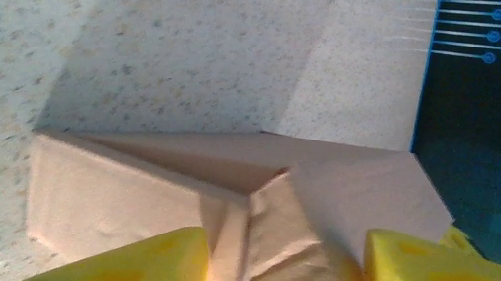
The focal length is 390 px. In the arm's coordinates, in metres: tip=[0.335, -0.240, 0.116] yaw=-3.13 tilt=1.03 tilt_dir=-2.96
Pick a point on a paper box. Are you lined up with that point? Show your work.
Paper box: pixel (141, 190)
Going straight down, the gripper lands at: (284, 246)
Offset right in the picture ≈ -0.005 m
Offset up in the picture ≈ 0.004 m
Picture right, in the arm's axes = (cos(yaw), sin(yaw)) = (cos(-3.13), sin(-3.13)) = (-1.000, -0.012)
Picture up, in the arm's axes = (-sin(yaw), cos(yaw)) = (0.012, -1.000)
Move = offset right × picture right + offset up × picture up = -0.005 × (-1.000, -0.012) + 0.004 × (0.012, -1.000) = (0.005, -0.004) m
Goal = tip + move = (0.335, -0.240) + (0.005, -0.004) = (0.340, -0.244) m
Distance to move = √(0.005² + (-0.004)²) = 0.006 m
Lined up (within 0.02 m)? 0.006 < 0.02, so yes
